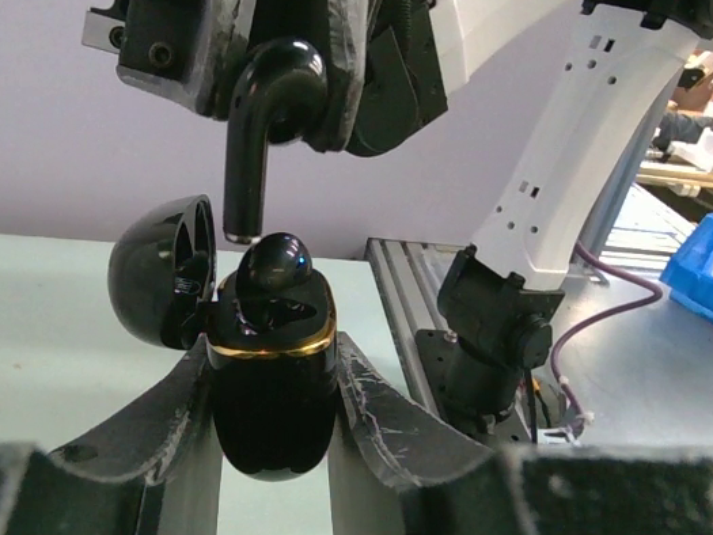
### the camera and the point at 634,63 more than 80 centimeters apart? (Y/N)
N.

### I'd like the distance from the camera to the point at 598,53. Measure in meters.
Approx. 0.403 meters.

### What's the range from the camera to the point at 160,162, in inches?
Approx. 27.8 inches.

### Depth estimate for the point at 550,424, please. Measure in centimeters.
Approx. 54.9 centimeters.

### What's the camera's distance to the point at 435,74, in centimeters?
Approx. 28.5 centimeters.

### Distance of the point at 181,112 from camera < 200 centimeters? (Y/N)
Y.

